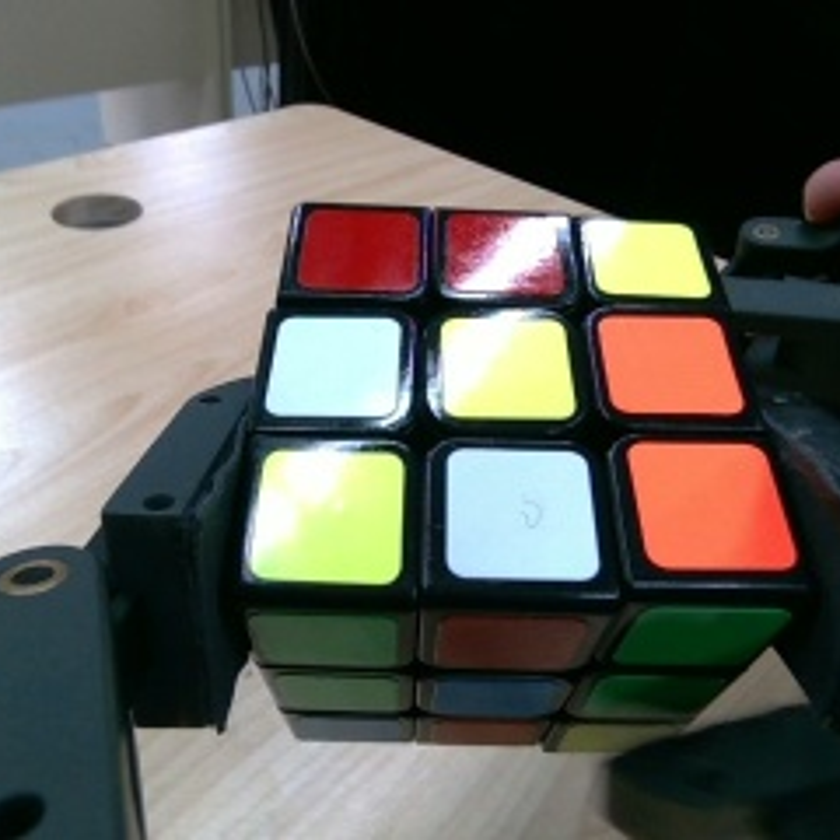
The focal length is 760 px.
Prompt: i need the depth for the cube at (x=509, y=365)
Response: 8.3 cm.

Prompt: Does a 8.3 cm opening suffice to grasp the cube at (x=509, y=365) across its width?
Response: Yes.

